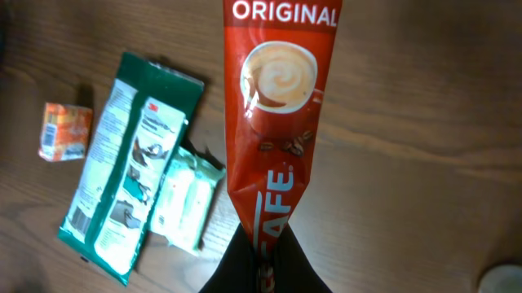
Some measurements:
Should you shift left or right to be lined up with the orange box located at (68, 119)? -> Left.
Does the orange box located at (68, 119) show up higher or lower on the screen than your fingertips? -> Higher.
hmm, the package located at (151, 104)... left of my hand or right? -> Left.
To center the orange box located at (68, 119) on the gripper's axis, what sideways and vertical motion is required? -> Left: 25.2 cm, then down: 4.1 cm.
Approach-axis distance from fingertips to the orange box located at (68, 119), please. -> 25.4 cm.
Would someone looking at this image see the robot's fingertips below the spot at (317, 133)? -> Yes.
